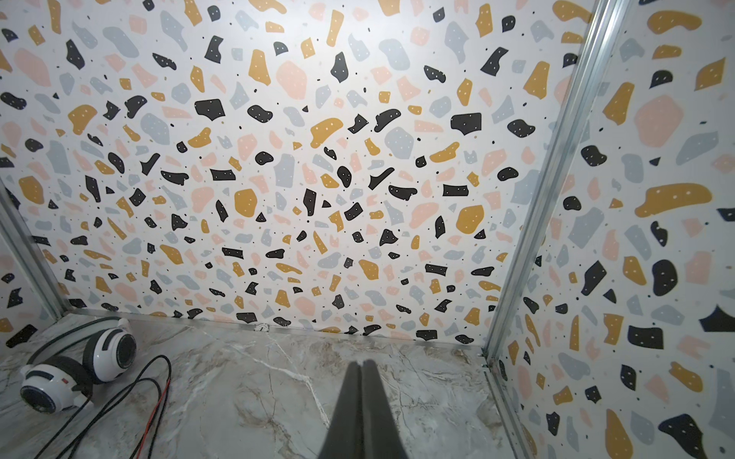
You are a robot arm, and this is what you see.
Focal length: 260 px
Say how far the point at 617,84 is from the point at 364,302.
1) 28.0 cm 2) 61.5 cm 3) 41.5 cm
2) 61.5 cm
Distance from the point at 355,195 to the point at 282,365?
1) 40.9 cm 2) 22.8 cm
1) 40.9 cm
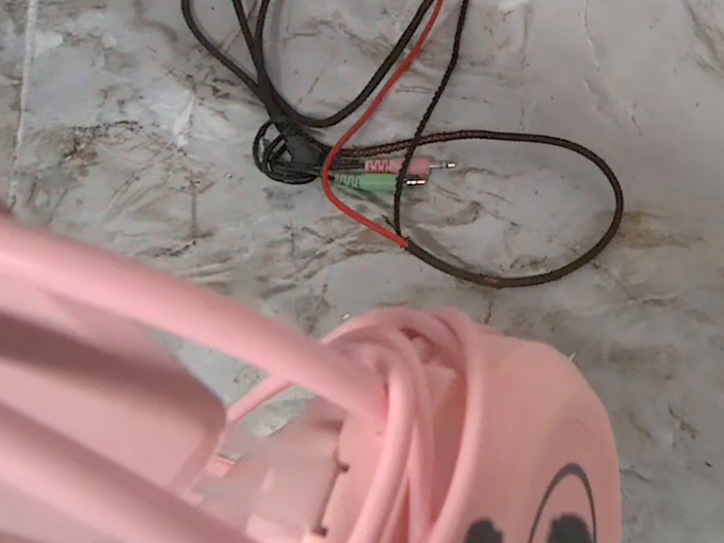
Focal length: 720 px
Say how far the point at 35,412 is from the point at 678,290.
1) 30.2 cm 2) 61.7 cm 3) 14.8 cm
1) 30.2 cm
Distance from the point at 476,197 to the point at 718,281?
1) 13.1 cm 2) 24.8 cm
1) 13.1 cm
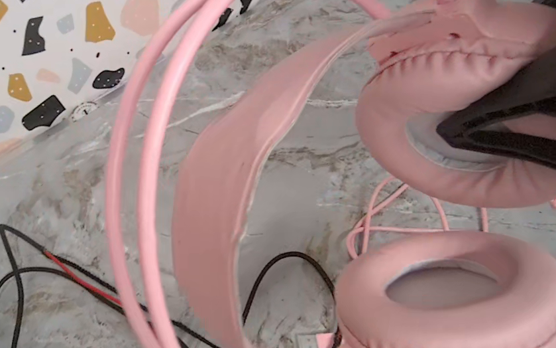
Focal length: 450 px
Say how far the point at 253,277 is from the point at 468,147.
1) 33.1 cm 2) 68.1 cm 3) 47.4 cm 4) 23.0 cm
4) 23.0 cm
Distance from the point at 66,276 to the point at 491,189?
1) 97.6 cm 2) 35.1 cm 3) 58.5 cm 4) 21.0 cm
2) 35.1 cm
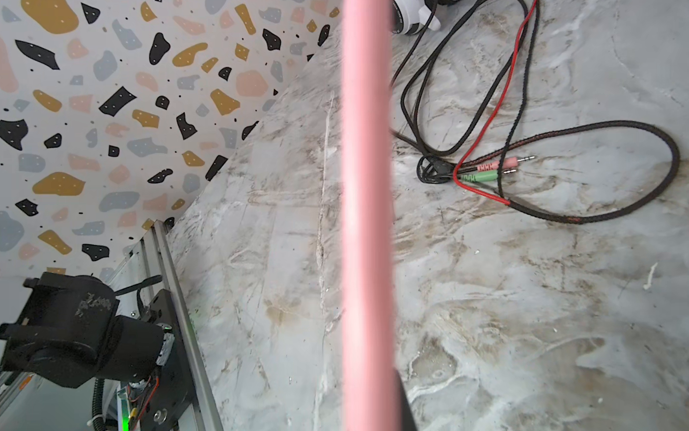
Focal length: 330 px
Say how far the point at 550,8 is from the point at 633,368.
1) 69.5 cm 2) 34.4 cm
2) 34.4 cm
Distance from the point at 645,299 to the point at 683,208?
1) 1.4 cm 2) 6.3 cm 3) 2.9 cm
2) 6.3 cm
